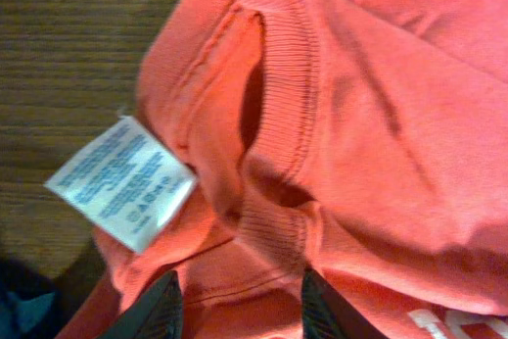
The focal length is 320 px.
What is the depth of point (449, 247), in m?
0.122
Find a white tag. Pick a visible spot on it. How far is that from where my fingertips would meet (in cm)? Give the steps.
Where the fingertips would meet: pixel (240, 286), depth ~ 9.5 cm
White tag: pixel (123, 181), depth ~ 10.3 cm
Ahead = object depth - fingertip depth = 10.3 - 9.5 = 0.8 cm
Right of the fingertips ~ -3.8 cm
Down from the fingertips ~ -3.1 cm
Straight-line distance = sqrt(ahead**2 + right**2 + down**2) = sqrt(0.8**2 + (-3.8)**2 + (-3.1)**2) = 5.0 cm
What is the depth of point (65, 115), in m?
0.122
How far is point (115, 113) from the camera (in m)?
0.121
